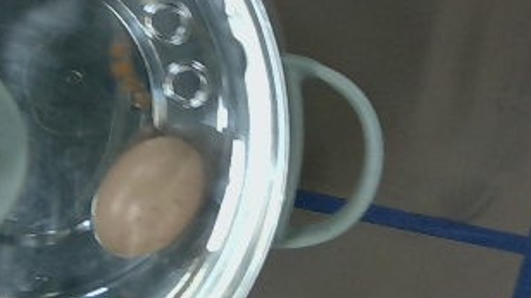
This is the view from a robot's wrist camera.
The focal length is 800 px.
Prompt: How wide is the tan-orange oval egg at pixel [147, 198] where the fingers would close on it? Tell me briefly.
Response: The physical width of the tan-orange oval egg at pixel [147, 198] comes out to 56 millimetres.

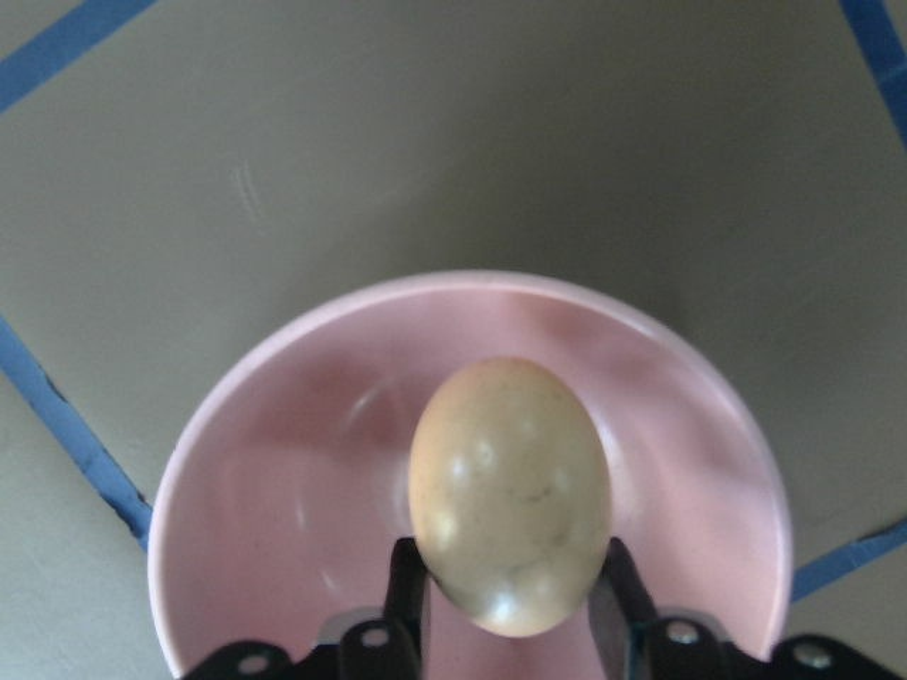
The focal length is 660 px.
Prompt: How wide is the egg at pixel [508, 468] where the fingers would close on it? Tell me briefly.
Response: The physical width of the egg at pixel [508, 468] comes out to 42 millimetres.

